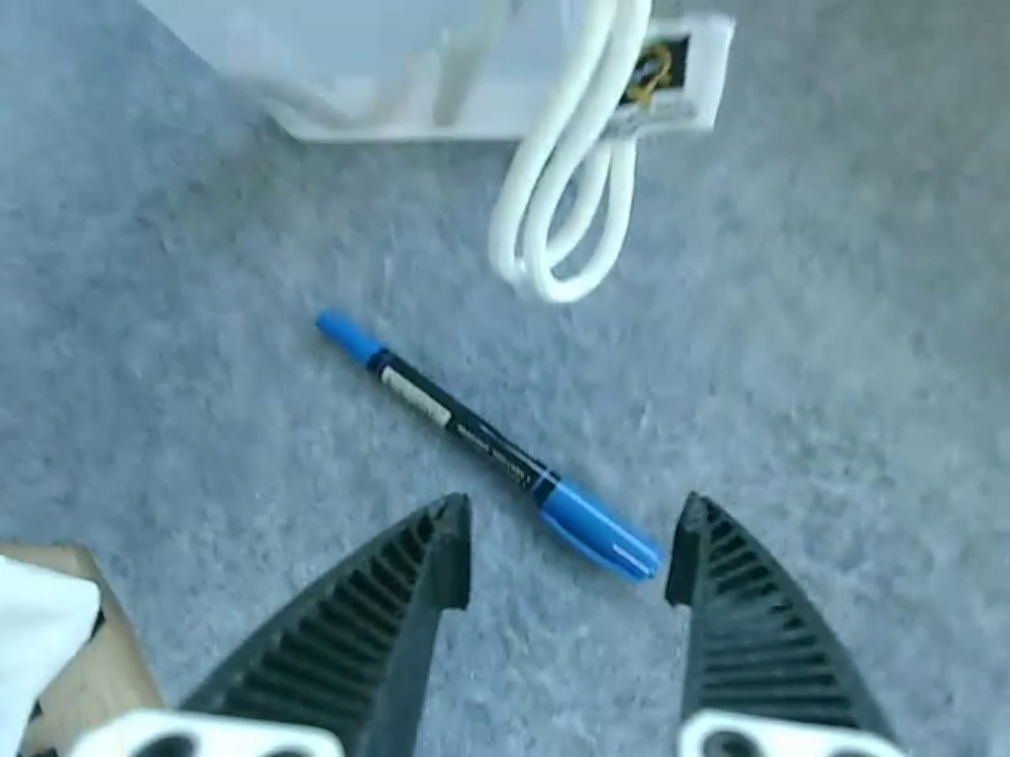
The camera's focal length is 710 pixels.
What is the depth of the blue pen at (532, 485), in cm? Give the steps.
Physical size ≈ 13.7 cm
Opposite edges: (316, 321), (654, 577)
Size in the image = sqrt((654 - 316)^2 + (577 - 321)^2) = 424 px
Depth = focal length * physical size / size in the image = 710 * 13.7 / 424 = 22.9 cm
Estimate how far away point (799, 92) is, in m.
0.294
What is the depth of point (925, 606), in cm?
22.1
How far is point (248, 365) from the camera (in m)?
0.241
